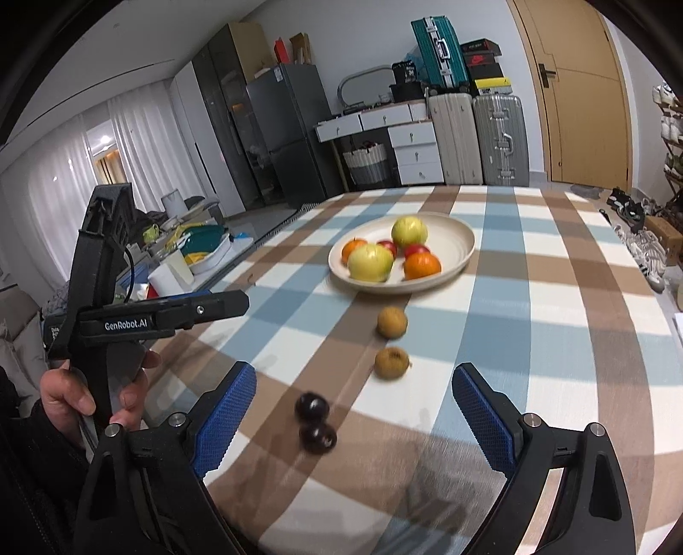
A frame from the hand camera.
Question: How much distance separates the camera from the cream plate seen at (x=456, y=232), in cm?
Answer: 34.5 centimetres

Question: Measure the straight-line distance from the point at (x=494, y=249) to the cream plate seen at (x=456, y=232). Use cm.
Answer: 6.0 centimetres

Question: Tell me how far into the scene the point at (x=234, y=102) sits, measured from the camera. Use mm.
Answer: 2007 millimetres

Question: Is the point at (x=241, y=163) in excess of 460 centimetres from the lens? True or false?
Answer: False

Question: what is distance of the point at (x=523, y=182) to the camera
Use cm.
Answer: 139.8 centimetres

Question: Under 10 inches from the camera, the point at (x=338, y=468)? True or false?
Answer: True

